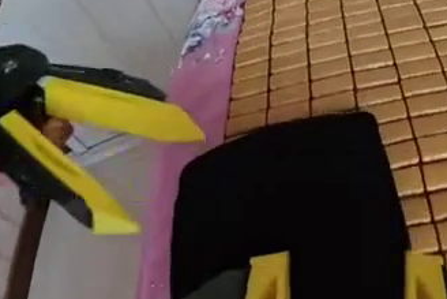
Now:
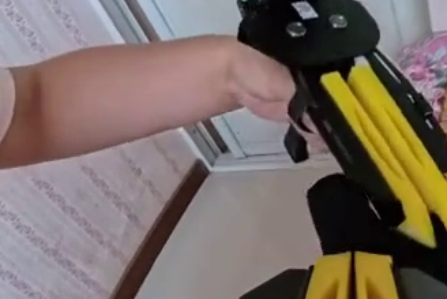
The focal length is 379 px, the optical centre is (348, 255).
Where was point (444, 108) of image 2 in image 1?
[246, 9]
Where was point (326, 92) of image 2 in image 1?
moved
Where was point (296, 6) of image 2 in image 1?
moved
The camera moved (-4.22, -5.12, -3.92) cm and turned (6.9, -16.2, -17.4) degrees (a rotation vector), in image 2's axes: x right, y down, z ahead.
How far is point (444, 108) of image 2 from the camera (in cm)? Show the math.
Match in image 1: (246, 9)
Lens distortion: too large to triangulate
Estimated depth ≈ 41.2 cm
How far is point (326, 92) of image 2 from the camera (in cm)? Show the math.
Match in image 1: it moved, so can't triangulate
Estimated depth ≈ 16.3 cm
